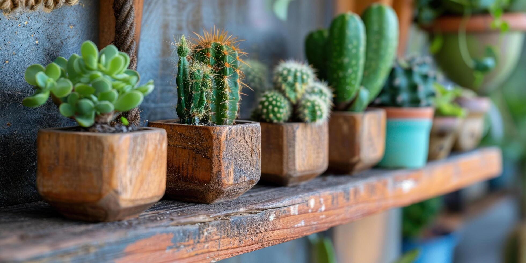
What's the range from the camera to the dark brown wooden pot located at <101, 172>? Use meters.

0.474 m

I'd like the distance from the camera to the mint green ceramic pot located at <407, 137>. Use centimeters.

83.4 cm

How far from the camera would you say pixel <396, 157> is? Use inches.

33.4 in

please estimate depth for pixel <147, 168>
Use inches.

19.6 in

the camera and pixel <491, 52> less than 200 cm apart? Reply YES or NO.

YES

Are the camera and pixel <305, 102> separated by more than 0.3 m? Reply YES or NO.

YES

